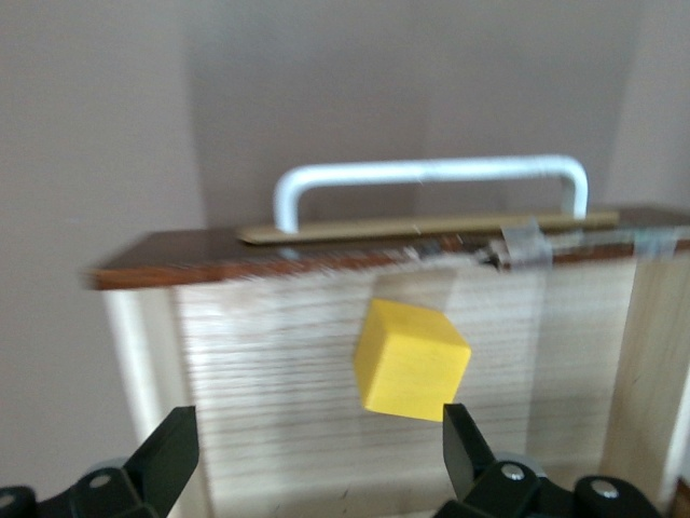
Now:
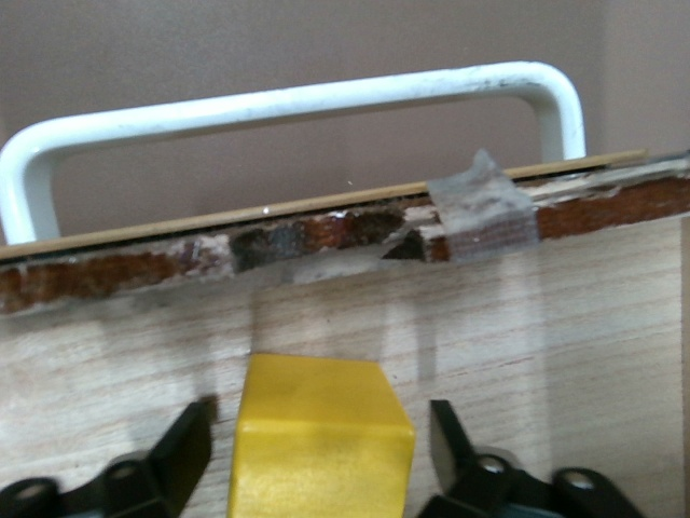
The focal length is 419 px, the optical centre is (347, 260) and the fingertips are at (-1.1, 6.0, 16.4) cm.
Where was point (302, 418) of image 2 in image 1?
[418, 336]
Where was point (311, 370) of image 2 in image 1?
[410, 311]
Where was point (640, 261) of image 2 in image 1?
[610, 270]
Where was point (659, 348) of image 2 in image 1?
[611, 323]
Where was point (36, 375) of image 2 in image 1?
[251, 296]
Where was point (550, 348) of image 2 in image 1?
[544, 315]
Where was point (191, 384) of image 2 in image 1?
[333, 312]
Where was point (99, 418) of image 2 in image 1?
[279, 324]
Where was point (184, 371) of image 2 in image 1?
[331, 304]
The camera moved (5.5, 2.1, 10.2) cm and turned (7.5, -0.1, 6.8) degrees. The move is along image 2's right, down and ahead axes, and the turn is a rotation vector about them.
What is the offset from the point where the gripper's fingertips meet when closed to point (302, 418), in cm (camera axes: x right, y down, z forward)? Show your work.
In image 1: (418, 336)
Lens distortion: small
Without the rotation = (418, 336) rotated by (-7.5, 0.1, -6.8) degrees = (433, 385)
Shift in x = 433 - 302 = 131 px
Pixels from centre = 433 - 347 = 86 px
Depth = (focal length · move right - pixels from centre · move ahead) / shift = (419 · 5.5 - 86 · 10.2) / 131 = (2304.5 - 877.2) / 131 = 1427.3 / 131 = 10.9 cm
Right of the camera = (x - centre x) · depth / focal length = (302 - 347) · 10.9 / 419 = -1.2 cm
Down from the camera = (y - centre y) · depth / focal length = (418 - 260) · 10.9 / 419 = 4.1 cm
From the fingertips = (right, down, depth) - fingertips = (-1.2, 4.1, 10.9) - (-1.1, 6.0, 16.4) = (-0.1, -1.9, -5.5) cm
Between the fingers? no
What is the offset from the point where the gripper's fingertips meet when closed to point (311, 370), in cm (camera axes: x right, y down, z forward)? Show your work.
In image 1: (410, 311)
Lens distortion: small
Without the rotation = (410, 311) rotated by (-7.5, 0.1, -6.8) degrees = (421, 360)
Shift in x = 421 - 311 = 110 px
Pixels from centre = 421 - 347 = 74 px
Depth = (focal length · move right - pixels from centre · move ahead) / shift = (419 · 5.5 - 74 · 10.2) / 110 = (2304.5 - 754.8) / 110 = 1549.7 / 110 = 14.1 cm
Right of the camera = (x - centre x) · depth / focal length = (311 - 347) · 14.1 / 419 = -1.2 cm
Down from the camera = (y - centre y) · depth / focal length = (370 - 260) · 14.1 / 419 = 3.7 cm
From the fingertips = (right, down, depth) - fingertips = (-1.2, 3.7, 14.1) - (-1.1, 6.0, 16.4) = (-0.1, -2.3, -2.3) cm
Between the fingers? no
